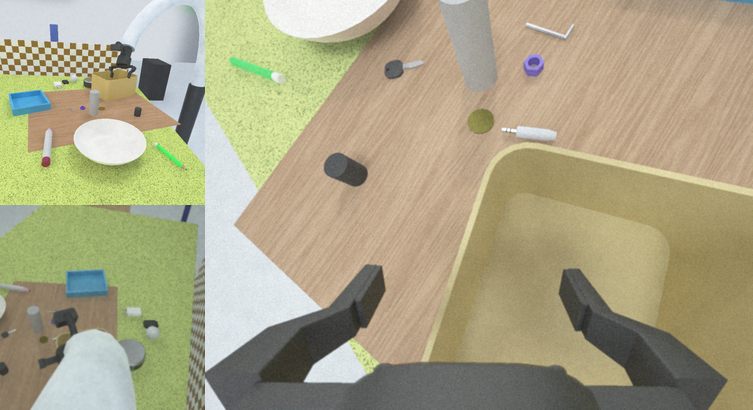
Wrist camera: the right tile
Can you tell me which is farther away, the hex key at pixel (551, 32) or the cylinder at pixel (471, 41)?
The hex key.

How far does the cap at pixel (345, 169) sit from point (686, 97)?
0.291 metres.

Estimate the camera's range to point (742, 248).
0.112 metres.

